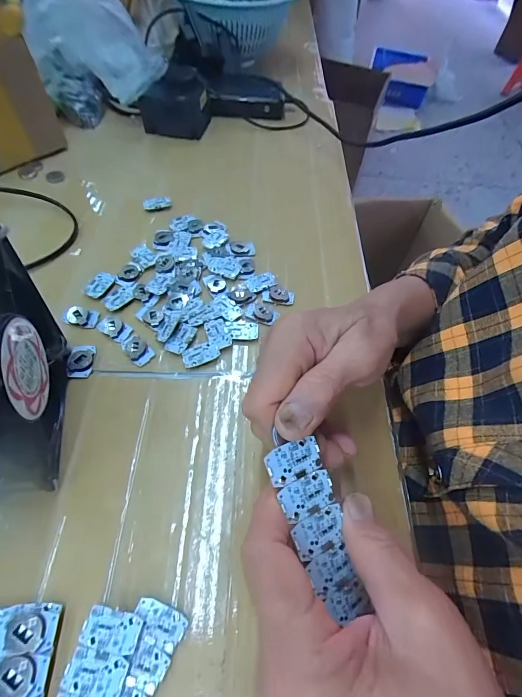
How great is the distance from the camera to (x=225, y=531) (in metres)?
0.21

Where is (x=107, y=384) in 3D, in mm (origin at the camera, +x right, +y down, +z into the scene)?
(-120, 30, 269)

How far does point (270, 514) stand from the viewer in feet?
0.48

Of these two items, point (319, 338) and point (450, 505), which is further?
point (450, 505)

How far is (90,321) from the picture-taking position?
0.30 meters

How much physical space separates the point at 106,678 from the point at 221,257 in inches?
12.41

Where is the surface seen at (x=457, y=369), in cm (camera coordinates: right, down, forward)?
(13.7, 1.6, 23.1)

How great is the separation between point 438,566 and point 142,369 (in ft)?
0.85

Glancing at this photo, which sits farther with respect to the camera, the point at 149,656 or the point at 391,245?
the point at 391,245

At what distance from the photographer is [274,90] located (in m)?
0.52

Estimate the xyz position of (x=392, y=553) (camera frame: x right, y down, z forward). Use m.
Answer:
(0.056, 0.087, 0.135)

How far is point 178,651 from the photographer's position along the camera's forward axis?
0.563 ft

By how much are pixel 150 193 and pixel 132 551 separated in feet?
1.68

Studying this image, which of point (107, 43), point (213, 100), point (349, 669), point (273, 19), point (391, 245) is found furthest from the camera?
point (391, 245)

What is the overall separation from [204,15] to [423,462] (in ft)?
2.22

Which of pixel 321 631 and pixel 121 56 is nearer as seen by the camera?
pixel 321 631

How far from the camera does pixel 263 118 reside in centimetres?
52.4

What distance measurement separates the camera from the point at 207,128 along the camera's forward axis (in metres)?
0.48

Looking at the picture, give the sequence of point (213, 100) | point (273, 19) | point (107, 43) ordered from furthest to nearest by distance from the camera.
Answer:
point (273, 19), point (213, 100), point (107, 43)

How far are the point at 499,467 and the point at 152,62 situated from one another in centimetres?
54.8

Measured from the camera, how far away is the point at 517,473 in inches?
6.73

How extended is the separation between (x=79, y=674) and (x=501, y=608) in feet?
0.72

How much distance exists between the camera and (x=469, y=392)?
219 millimetres
